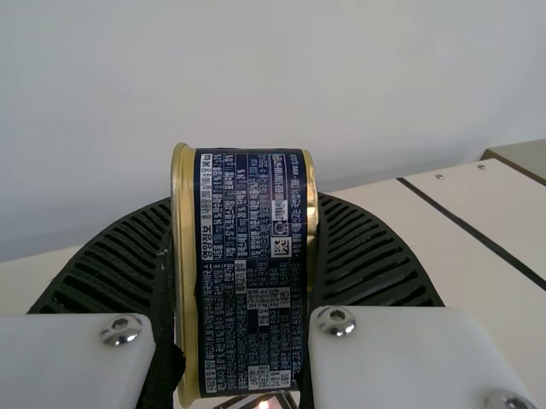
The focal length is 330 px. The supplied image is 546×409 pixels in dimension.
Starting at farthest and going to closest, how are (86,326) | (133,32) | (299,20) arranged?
(299,20) > (133,32) > (86,326)

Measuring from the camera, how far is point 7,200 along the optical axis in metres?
0.31

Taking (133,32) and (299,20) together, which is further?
(299,20)

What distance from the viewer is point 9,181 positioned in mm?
302

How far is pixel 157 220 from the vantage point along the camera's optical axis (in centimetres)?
11.4

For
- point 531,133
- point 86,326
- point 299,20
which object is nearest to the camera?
point 86,326

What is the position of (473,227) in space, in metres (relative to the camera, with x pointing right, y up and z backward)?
(0.291, -0.041, -0.481)

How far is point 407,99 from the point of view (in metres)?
0.48

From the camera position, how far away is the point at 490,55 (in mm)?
511

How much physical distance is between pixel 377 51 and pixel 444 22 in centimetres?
10.9

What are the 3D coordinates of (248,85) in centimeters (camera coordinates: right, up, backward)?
(-2.6, 12.2, -35.5)

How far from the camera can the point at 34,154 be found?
29.9 centimetres

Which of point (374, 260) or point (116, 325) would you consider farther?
point (374, 260)

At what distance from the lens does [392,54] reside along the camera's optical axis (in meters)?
0.41

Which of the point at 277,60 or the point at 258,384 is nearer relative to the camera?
the point at 258,384

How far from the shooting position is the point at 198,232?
10.6 cm

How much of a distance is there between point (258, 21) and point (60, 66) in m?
0.18

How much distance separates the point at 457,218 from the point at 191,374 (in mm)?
488

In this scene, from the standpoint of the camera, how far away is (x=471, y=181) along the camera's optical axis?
58.9 centimetres

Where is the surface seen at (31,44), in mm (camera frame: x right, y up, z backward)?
(-185, 119, -252)

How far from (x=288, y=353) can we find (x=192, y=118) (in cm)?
29.0

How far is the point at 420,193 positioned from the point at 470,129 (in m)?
0.20

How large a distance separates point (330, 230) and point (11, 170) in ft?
1.04
